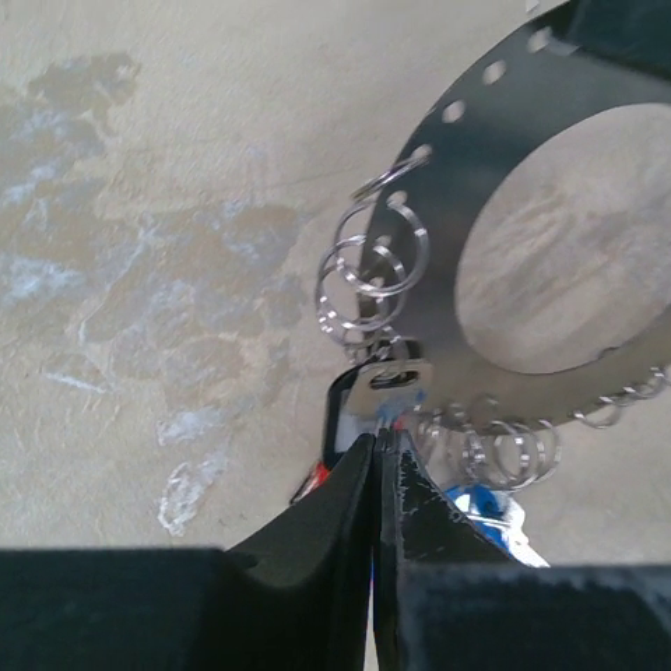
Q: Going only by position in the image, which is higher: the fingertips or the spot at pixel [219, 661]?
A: In the image, the fingertips appear higher than the spot at pixel [219, 661].
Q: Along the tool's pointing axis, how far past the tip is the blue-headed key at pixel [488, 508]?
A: 1.3 cm or so.
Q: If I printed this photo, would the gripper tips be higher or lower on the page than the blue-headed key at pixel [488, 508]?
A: In the photo, the gripper tips appear higher than the blue-headed key at pixel [488, 508].
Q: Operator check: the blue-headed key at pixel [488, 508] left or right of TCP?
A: That's right.
